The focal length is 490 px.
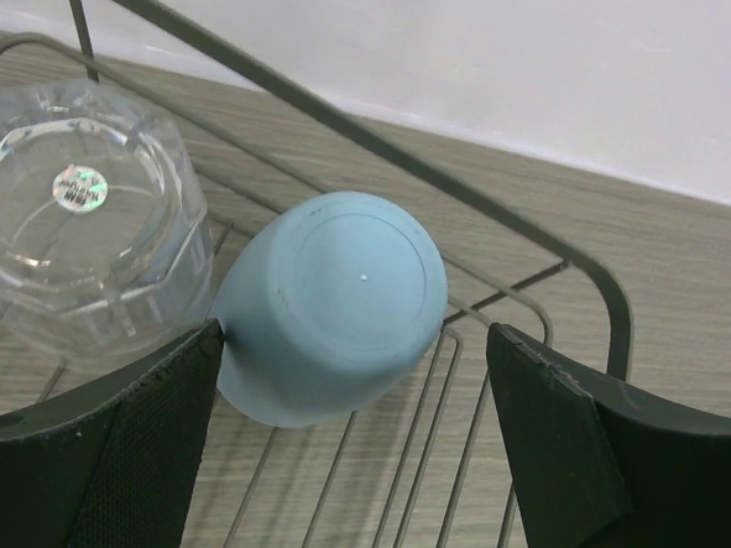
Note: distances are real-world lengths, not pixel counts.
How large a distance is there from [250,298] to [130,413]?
0.05m

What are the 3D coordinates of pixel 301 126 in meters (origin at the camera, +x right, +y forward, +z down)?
(-0.037, 0.283, -0.086)

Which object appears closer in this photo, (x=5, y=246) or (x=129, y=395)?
(x=129, y=395)

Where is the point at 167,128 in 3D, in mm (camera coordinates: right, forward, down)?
(-59, 144, -43)

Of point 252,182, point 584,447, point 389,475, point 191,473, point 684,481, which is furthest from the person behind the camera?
point 252,182

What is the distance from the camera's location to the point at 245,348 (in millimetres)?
138

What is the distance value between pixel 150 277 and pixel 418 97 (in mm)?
212

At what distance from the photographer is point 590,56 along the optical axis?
0.856ft

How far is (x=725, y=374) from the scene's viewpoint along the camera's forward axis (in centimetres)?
33.5

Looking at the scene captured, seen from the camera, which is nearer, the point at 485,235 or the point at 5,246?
the point at 5,246

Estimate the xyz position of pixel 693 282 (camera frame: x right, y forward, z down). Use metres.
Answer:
(0.241, 0.351, 0.006)

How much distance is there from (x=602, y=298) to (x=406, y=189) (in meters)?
0.15

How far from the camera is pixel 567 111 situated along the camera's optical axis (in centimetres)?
30.3

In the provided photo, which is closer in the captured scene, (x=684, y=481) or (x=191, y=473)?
(x=684, y=481)

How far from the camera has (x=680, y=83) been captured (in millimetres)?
276

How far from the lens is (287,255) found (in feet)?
0.41

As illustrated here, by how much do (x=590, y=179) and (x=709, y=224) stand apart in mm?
115

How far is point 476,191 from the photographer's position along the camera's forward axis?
0.30 m

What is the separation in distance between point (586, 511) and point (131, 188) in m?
0.14

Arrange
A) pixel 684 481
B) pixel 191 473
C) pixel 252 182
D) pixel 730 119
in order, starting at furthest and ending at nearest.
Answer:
1. pixel 730 119
2. pixel 252 182
3. pixel 191 473
4. pixel 684 481

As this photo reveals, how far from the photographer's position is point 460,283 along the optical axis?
0.941 ft

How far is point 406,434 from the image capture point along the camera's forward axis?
0.820 ft

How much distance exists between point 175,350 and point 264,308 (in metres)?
0.02
